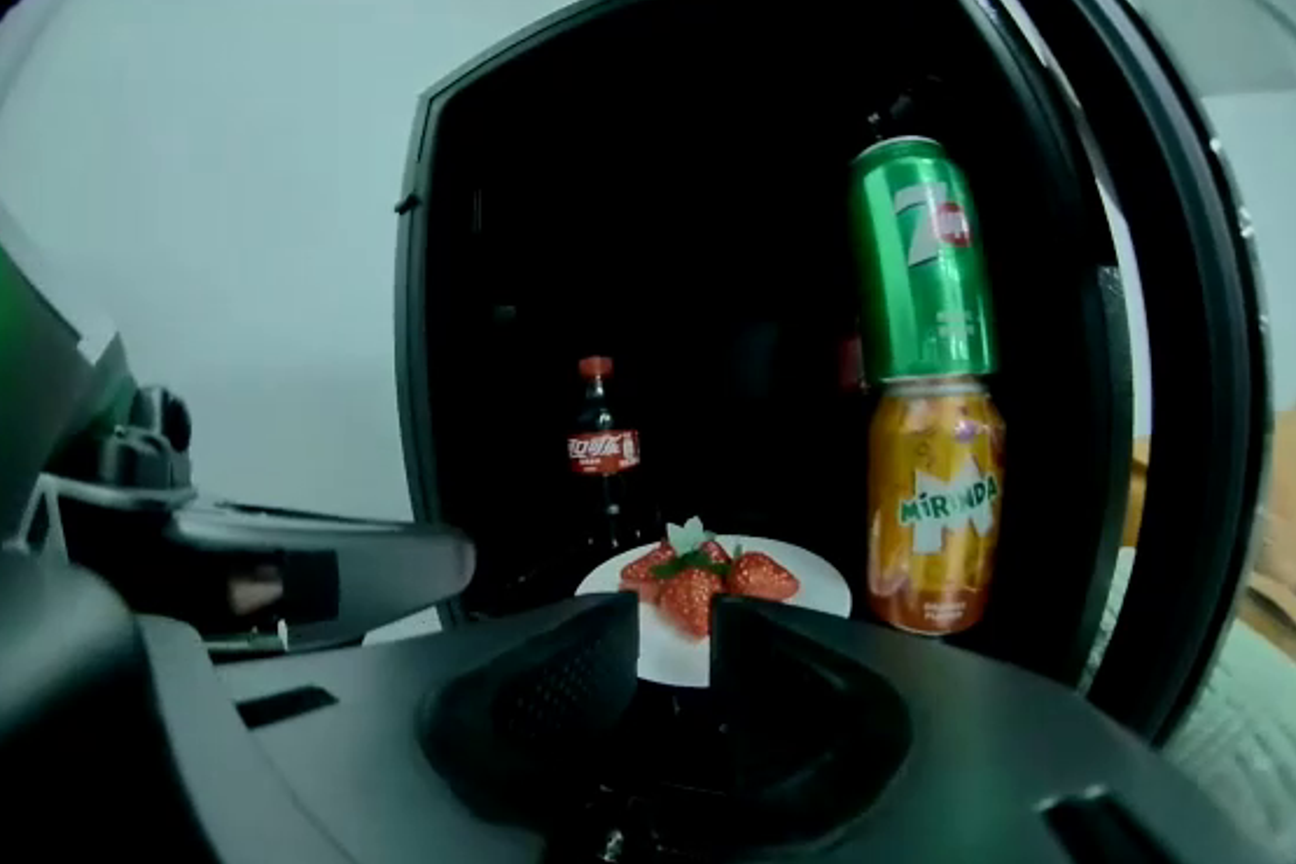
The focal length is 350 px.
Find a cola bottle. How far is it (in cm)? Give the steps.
Pixel: (615, 510)
Endpoints: (570, 462), (639, 448)
Size in pixels = √((639 - 570)² + (462 - 448)²) = 70 px
True size ≈ 5.5 cm
Distance from the camera = focal length · true size / size in pixels = 350 · 5.5 / 70 = 27.5 cm
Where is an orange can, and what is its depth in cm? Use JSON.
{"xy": [937, 428], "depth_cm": 12.3}
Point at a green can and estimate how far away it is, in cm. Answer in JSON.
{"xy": [921, 269], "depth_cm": 12.1}
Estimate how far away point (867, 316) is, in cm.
15.2
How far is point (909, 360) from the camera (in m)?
0.132
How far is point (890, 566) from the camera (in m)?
0.141
